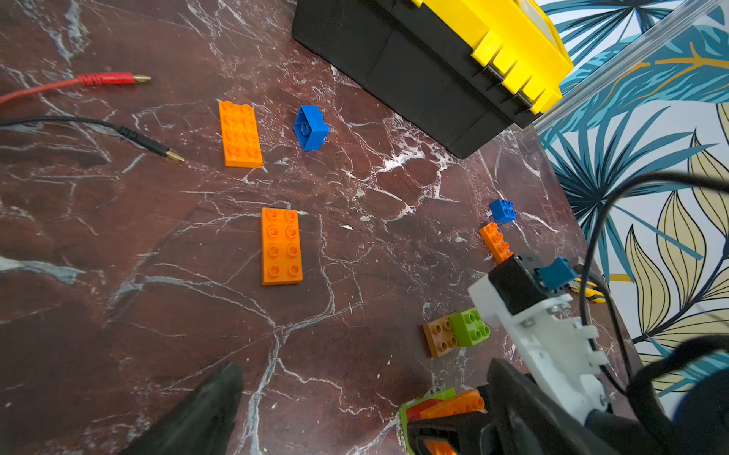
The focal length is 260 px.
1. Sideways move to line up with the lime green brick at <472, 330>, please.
Close to 115 mm to the right.
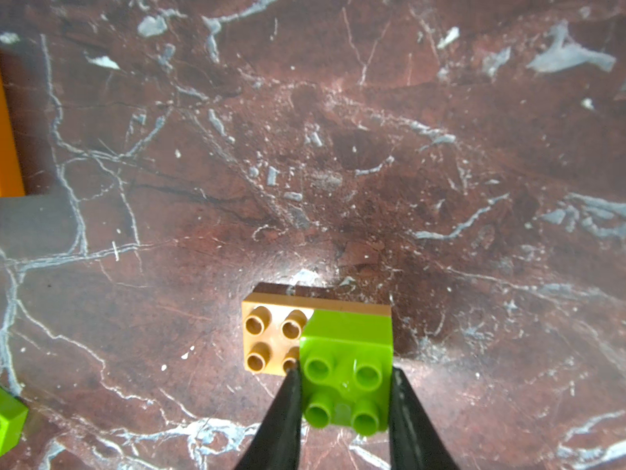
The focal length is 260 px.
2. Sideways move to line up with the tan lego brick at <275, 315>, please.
Close to 29 mm to the left.
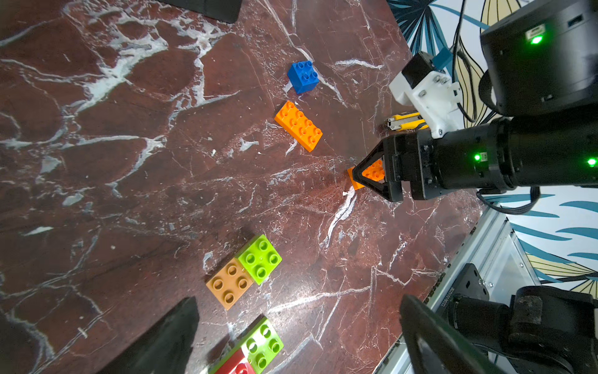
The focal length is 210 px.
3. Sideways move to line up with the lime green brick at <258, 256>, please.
Close to 38 mm to the left.
